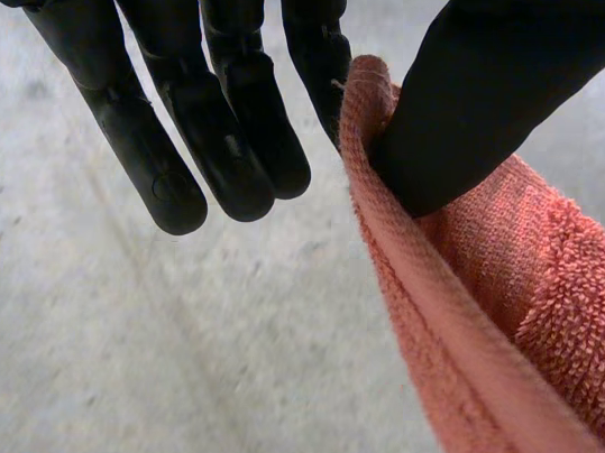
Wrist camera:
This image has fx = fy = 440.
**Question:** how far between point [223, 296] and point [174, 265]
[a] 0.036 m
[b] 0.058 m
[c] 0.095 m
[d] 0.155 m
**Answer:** [c]

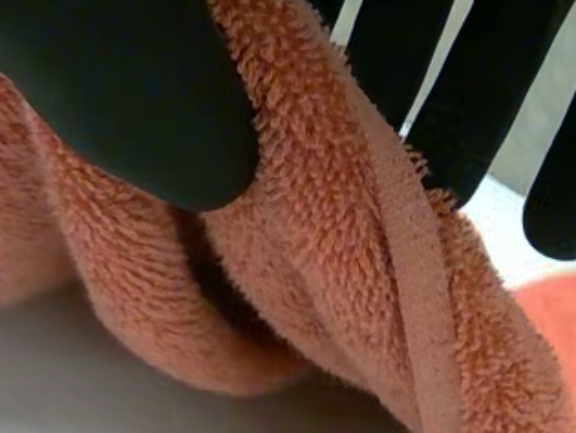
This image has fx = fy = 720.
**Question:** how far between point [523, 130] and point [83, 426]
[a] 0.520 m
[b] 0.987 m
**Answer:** [a]

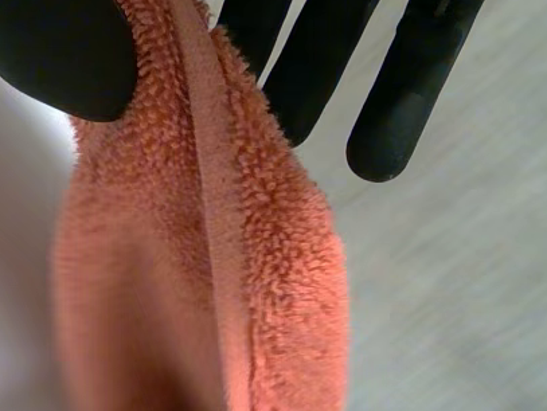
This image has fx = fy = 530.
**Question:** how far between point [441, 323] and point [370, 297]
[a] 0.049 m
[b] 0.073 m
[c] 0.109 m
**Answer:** [b]

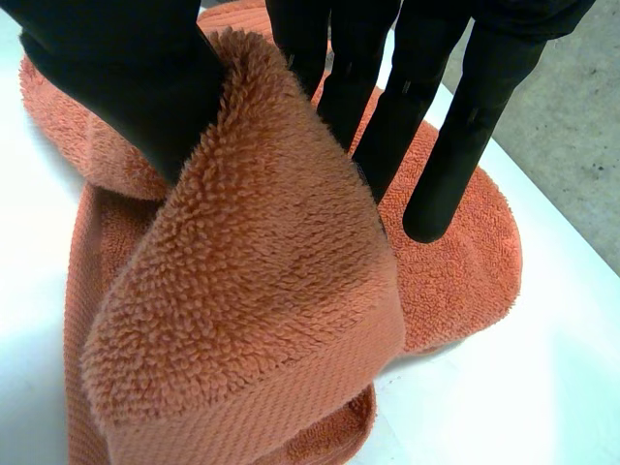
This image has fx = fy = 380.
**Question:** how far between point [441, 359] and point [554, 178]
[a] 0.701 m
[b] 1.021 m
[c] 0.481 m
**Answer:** [c]

